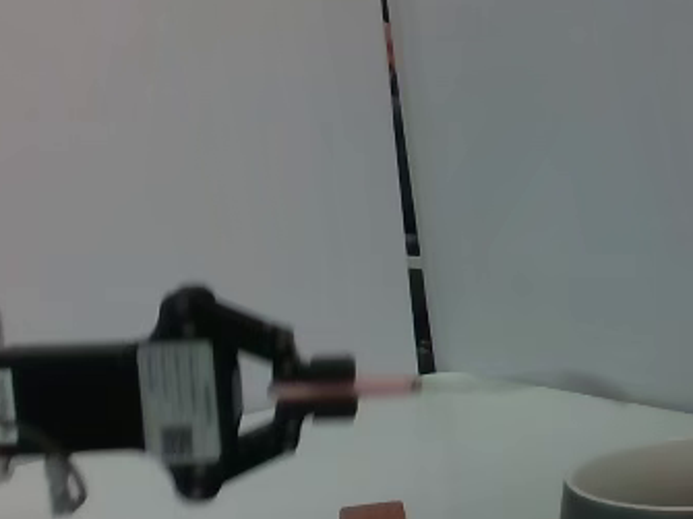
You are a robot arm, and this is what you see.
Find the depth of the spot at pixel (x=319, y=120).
985 millimeters.

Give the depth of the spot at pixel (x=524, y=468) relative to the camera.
709 millimeters.

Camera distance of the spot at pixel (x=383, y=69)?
1007 millimeters.

